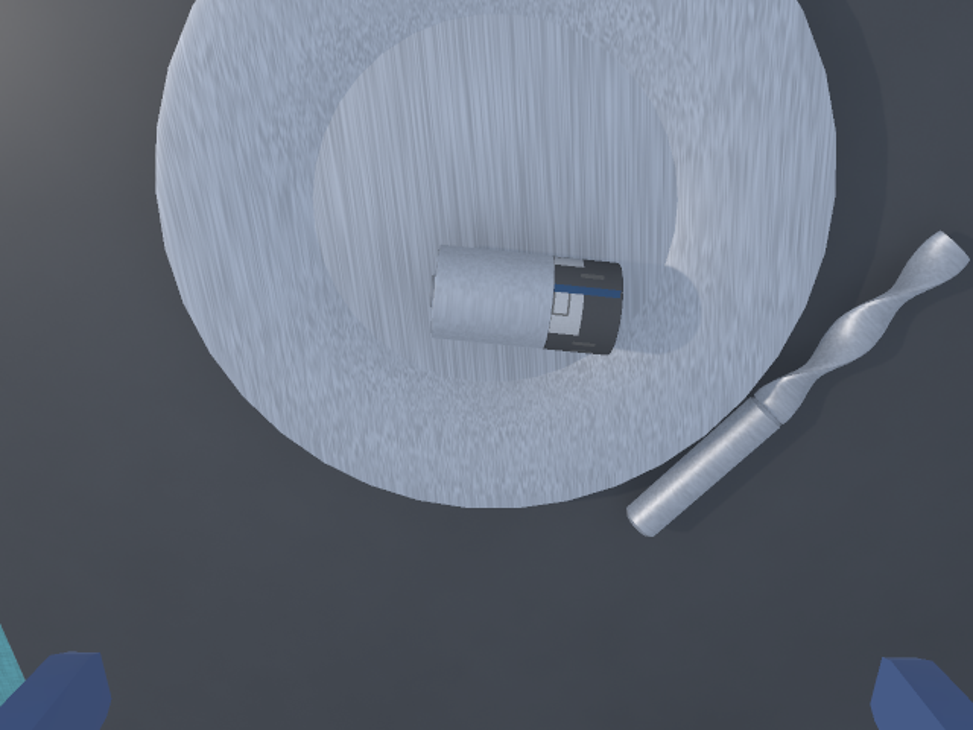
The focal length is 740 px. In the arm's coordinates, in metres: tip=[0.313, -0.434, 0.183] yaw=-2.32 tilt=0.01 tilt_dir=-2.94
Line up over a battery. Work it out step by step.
Battery: pixel (526, 300)
Where the gripper would land: (487, 327)
Offset right in the picture ≈ 0.010 m
Offset up in the picture ≈ 0.016 m
Picture right, in the arm's axes = (cos(yaw), sin(yaw)) = (cos(-2.32), sin(-2.32)) = (-0.681, -0.732)
Picture up, in the arm's axes = (-sin(yaw), cos(yaw)) = (0.732, -0.681)
Move = offset right × picture right + offset up × picture up = 0.010 × (-0.681, -0.732) + 0.016 × (0.732, -0.681) = (0.005, -0.018) m
New position = tip + move = (0.313, -0.434) + (0.005, -0.018) = (0.318, -0.452) m
Length of the move = √(0.005² + (-0.018)²) = 0.019 m
Lined up to begin with (within 0.02 m)? 0.019 < 0.02, so yes
